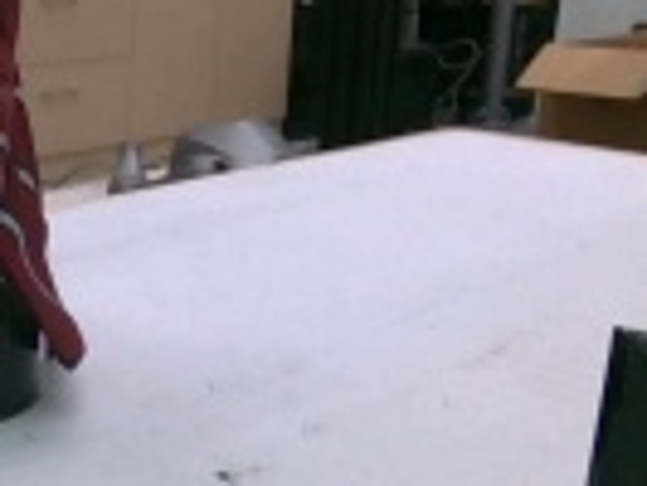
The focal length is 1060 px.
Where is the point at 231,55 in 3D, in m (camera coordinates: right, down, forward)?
(-0.326, -0.636, 3.687)

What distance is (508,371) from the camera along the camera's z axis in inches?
14.25

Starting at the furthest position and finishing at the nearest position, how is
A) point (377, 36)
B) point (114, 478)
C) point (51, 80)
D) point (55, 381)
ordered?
point (51, 80) → point (377, 36) → point (55, 381) → point (114, 478)

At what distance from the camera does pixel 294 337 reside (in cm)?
37.5

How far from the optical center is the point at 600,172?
2.172 ft

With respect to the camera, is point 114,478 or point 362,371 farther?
point 362,371

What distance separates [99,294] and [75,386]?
8.8 cm

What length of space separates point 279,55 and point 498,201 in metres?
3.36

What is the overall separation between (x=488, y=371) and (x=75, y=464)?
147 mm

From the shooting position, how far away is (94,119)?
10.806 feet

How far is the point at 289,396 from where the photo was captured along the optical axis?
33.0 cm

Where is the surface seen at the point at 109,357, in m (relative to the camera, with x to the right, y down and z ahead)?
(-0.071, 0.038, 0.345)

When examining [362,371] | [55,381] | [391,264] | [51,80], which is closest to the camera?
[55,381]

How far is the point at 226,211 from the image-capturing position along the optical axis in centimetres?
53.8

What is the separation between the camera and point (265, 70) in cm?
383.1

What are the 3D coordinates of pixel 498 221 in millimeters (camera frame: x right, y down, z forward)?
(80, -9, 546)

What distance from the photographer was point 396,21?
62.14 inches

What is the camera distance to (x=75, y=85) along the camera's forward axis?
3.21 metres

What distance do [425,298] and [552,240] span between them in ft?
0.37

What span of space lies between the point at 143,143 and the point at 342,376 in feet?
10.51

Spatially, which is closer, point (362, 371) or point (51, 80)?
point (362, 371)

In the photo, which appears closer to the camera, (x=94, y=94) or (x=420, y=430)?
(x=420, y=430)

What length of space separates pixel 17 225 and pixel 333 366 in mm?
119
